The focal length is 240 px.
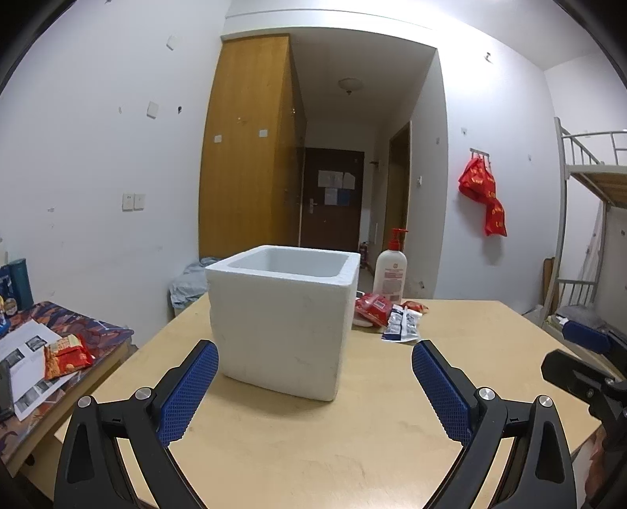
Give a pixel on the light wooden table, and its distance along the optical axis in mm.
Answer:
(352, 432), 215 mm

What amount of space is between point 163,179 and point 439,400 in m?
1.56

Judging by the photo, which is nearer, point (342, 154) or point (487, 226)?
point (487, 226)

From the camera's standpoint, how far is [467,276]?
1644mm

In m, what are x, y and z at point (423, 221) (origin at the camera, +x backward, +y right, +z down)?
(-1.976, 0.967, -0.299)

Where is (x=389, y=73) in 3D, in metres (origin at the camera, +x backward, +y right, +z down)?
(-1.979, 0.800, -1.966)

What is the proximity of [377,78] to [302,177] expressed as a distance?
7.354ft

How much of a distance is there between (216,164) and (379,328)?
5.547 feet

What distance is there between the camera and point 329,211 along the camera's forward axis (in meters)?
4.20

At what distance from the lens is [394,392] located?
0.28 m

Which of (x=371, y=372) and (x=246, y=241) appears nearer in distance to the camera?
(x=371, y=372)

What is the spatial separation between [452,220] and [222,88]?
6.769 ft

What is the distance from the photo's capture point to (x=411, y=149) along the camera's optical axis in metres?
2.22

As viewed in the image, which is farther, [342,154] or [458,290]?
[342,154]

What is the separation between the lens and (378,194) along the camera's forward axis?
3557 mm

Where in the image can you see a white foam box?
(283, 317)

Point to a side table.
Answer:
[86,323]

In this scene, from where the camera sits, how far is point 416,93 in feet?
6.44

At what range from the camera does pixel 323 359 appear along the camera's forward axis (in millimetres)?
253

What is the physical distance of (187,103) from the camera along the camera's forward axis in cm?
126.1

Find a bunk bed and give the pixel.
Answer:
(589, 234)
